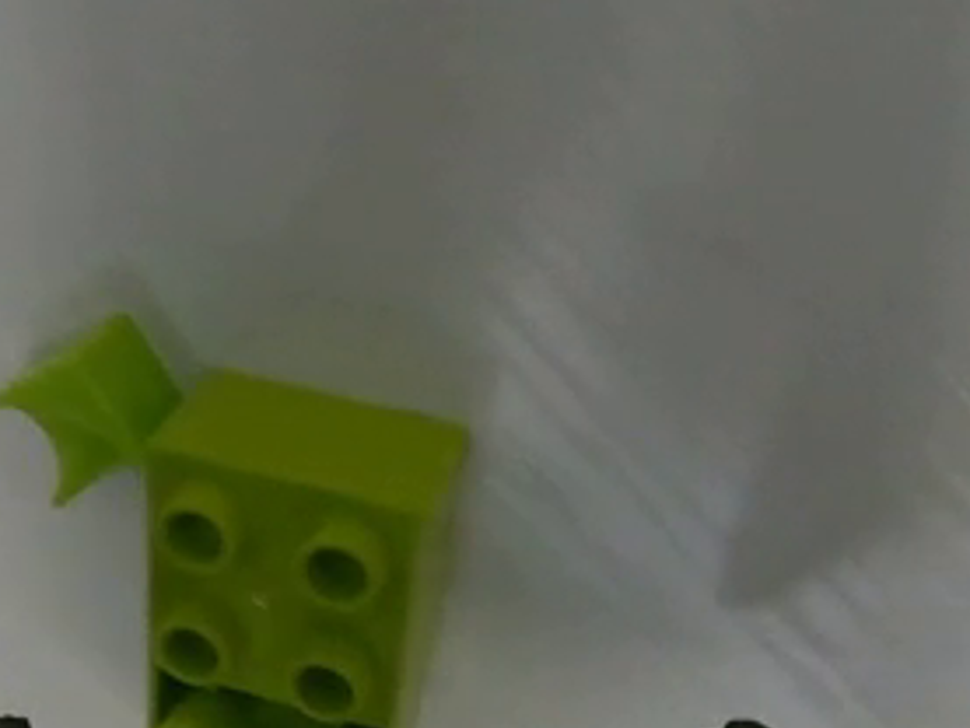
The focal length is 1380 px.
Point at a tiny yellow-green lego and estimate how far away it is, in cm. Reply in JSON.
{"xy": [299, 502], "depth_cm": 14.6}
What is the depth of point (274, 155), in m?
0.145
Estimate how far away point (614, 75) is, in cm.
13.1
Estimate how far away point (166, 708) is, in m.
0.168
